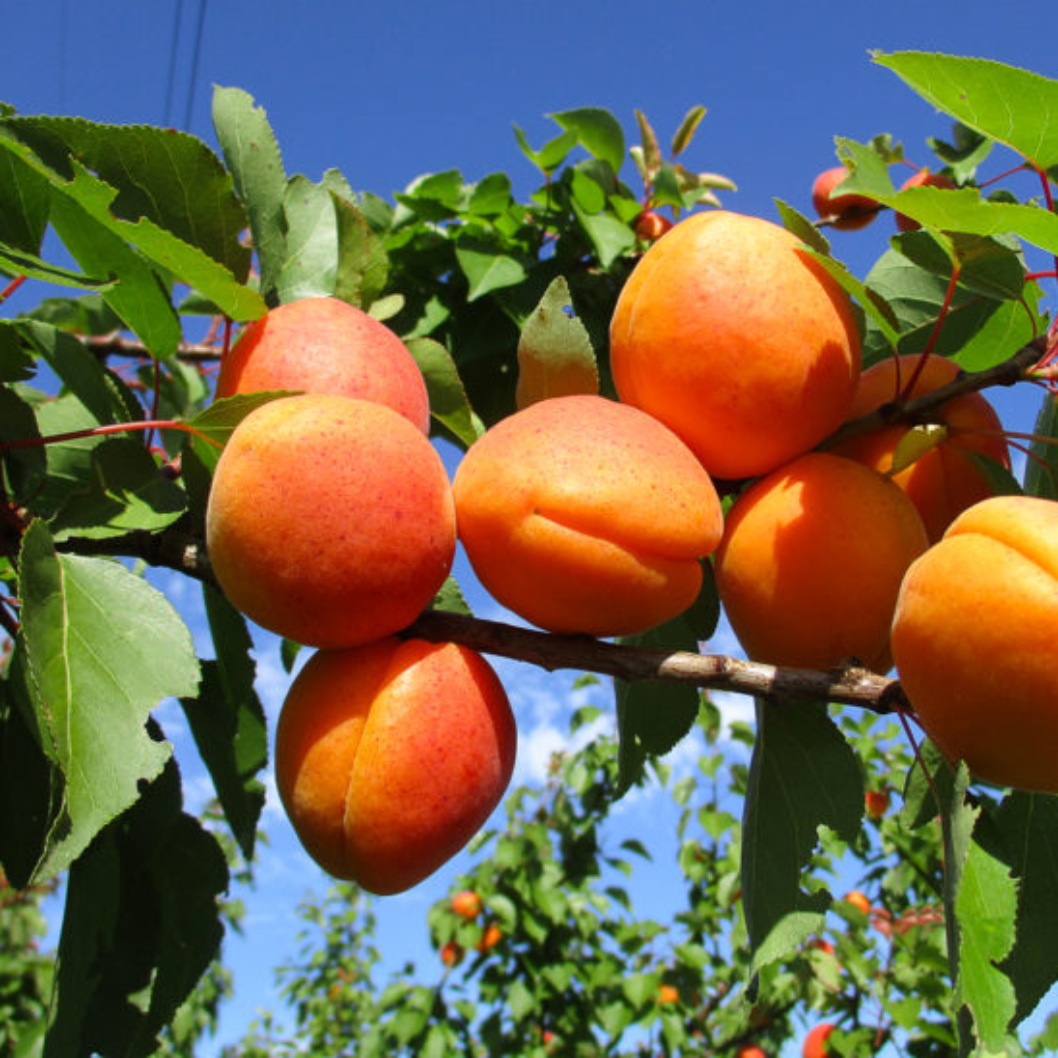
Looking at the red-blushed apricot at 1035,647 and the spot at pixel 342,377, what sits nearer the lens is the red-blushed apricot at 1035,647.
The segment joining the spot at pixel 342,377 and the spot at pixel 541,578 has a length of 7.1 centimetres.
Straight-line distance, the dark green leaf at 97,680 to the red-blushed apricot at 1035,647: 17.6 centimetres.
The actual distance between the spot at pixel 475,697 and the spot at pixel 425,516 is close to 3.9 centimetres.
